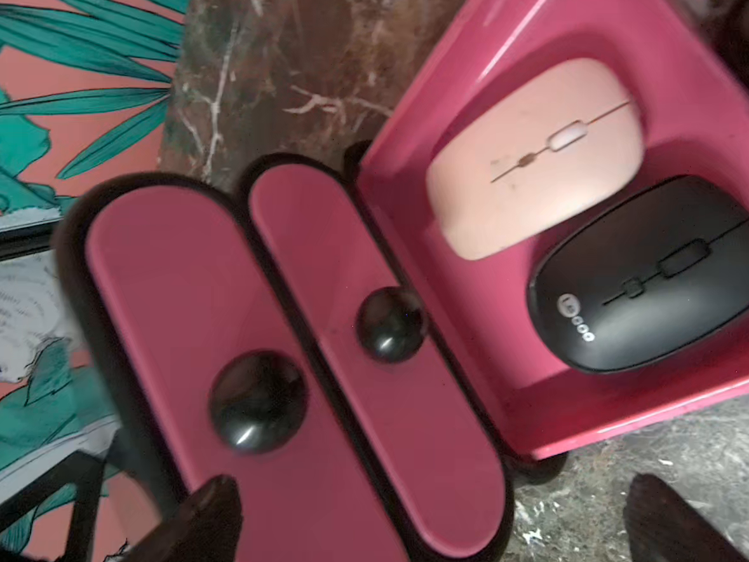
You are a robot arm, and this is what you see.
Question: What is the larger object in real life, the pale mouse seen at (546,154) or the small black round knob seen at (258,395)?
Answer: The pale mouse

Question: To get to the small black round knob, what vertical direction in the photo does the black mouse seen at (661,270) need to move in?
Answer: Down

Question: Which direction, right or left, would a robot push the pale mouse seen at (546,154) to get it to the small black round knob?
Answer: Left

